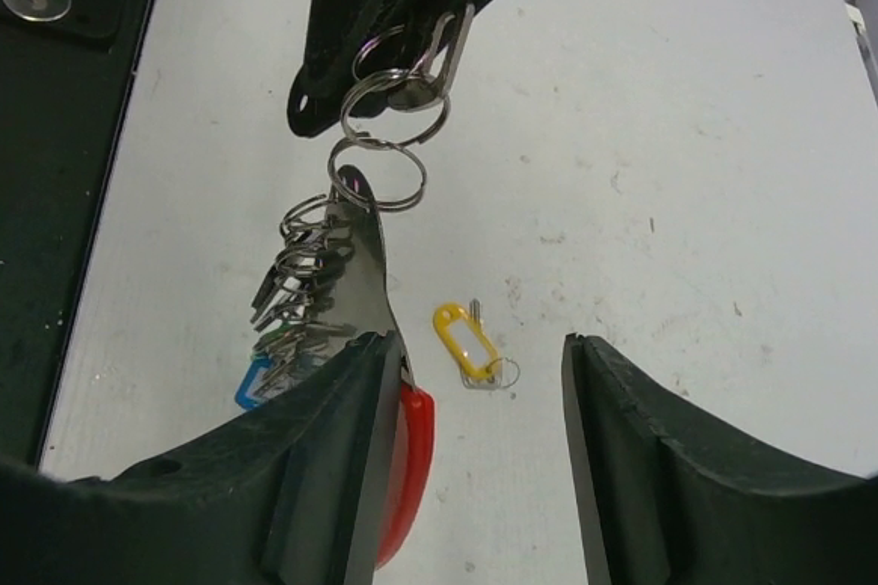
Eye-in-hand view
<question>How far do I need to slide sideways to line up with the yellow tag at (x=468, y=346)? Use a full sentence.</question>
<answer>The side-to-side move that centers the gripper on the yellow tag at (x=468, y=346) is 1.1 centimeters to the left.</answer>
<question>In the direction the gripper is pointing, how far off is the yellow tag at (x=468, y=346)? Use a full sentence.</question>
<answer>For the fingertips to be even with the yellow tag at (x=468, y=346), the arm must advance 12.5 centimeters.</answer>
